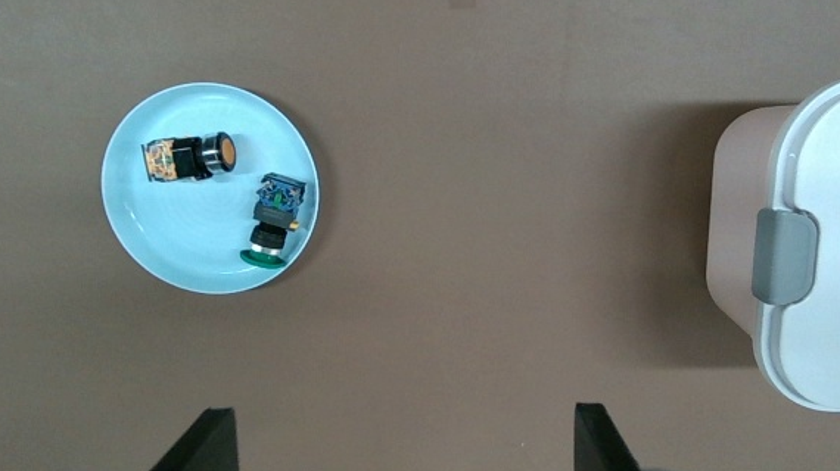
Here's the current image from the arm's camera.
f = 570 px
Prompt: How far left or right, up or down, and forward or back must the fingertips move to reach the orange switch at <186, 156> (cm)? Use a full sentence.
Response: The fingertips will meet the orange switch at <186, 156> after a gripper-frame move of 20.6 centimeters left, 7.1 centimeters up and 31.7 centimeters forward.

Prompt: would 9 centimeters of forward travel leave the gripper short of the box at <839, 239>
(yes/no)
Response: yes

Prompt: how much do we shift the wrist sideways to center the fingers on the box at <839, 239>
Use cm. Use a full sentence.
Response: With respect to the gripper tips, the lateral displacement of the box at <839, 239> is 26.7 centimeters right.

